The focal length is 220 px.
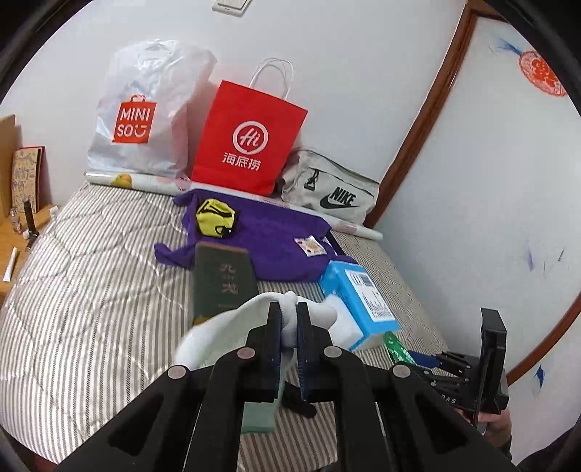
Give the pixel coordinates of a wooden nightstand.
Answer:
(15,261)

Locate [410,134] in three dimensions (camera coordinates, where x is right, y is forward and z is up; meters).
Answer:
(0.503, 0.713, 0.479)

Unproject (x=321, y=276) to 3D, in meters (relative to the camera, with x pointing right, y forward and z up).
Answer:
(0.066, 0.414, -0.045)

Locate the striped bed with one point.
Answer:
(91,291)

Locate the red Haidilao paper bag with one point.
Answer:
[251, 142]

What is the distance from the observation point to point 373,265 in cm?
60.0

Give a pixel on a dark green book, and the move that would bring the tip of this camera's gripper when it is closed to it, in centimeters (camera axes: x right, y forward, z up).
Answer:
(222, 280), offset (-7.4, 11.7, 0.3)

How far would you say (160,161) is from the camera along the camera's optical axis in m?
0.398

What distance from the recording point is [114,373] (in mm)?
155

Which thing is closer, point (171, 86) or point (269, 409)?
point (269, 409)

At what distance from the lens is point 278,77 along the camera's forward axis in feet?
1.576

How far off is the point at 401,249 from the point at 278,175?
55.6 cm

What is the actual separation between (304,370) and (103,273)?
30.9 cm

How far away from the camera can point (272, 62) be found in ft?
1.457

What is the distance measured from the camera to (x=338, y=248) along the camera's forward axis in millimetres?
519

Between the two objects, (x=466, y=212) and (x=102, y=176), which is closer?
(x=102, y=176)

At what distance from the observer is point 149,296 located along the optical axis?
251mm

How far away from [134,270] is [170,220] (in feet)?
0.480

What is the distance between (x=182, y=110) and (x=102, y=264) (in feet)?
1.111

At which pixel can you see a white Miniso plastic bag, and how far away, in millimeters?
(145, 109), 305 millimeters

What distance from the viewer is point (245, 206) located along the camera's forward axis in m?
0.492

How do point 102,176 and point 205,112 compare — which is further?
point 205,112
